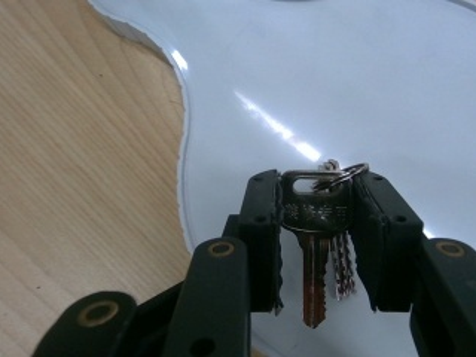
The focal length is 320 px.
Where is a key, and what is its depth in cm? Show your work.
Pixel: (317, 211)
Edges: (316, 171), (316, 326)
Size in the image = 326 - 171 = 155 px
Real size ≈ 4.6 cm
Distance from the camera = focal length × real size / size in the image = 320 × 4.6 / 155 = 9.5 cm
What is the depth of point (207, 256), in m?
0.07
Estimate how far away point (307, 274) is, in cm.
9.6
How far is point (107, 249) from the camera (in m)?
0.14
